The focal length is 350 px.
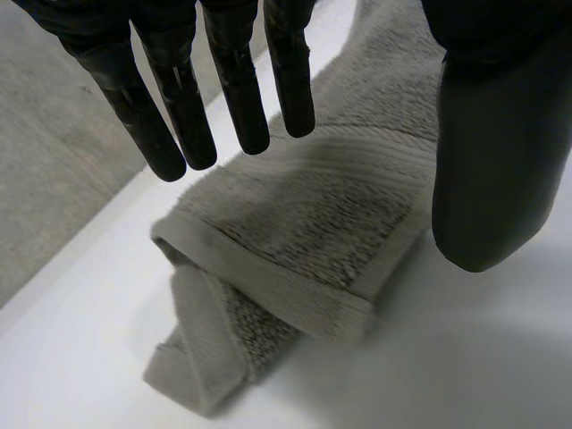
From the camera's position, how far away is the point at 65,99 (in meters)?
0.558

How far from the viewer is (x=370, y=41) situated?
20.7 centimetres

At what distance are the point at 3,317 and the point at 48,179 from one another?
0.213 m

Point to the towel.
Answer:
[303, 241]

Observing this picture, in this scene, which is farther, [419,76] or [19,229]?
[19,229]

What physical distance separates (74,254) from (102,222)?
62 mm

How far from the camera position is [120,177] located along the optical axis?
24.16 inches

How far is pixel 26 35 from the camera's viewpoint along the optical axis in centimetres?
52.3

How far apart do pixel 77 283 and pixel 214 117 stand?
1.177ft

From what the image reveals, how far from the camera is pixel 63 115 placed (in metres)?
0.557

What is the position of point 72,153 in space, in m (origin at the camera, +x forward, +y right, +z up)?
(0.568, -0.349, 0.105)

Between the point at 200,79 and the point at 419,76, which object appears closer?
the point at 419,76

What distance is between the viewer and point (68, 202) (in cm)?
56.7

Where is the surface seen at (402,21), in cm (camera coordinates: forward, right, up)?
(20.7, 6.9, 11.7)

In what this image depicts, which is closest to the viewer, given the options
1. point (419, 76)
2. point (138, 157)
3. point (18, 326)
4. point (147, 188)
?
point (419, 76)

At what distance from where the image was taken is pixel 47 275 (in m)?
0.482

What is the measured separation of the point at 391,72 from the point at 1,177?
579 mm

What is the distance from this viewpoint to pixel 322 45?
597mm
